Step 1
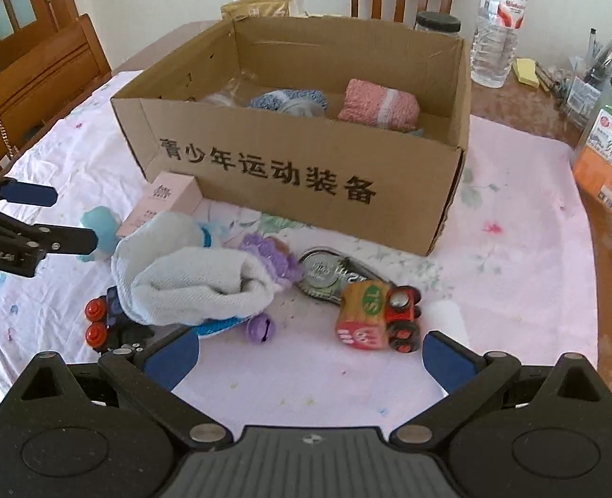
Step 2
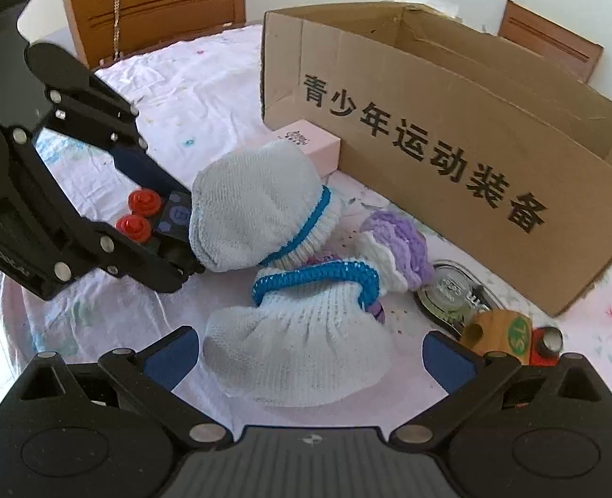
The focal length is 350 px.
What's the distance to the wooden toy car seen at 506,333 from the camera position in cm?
13

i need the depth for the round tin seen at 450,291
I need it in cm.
18

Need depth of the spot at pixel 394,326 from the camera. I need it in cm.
18

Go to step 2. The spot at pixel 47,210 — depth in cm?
10

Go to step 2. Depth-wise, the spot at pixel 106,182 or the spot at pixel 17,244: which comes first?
spot at pixel 17,244

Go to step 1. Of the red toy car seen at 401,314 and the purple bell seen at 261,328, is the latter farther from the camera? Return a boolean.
True

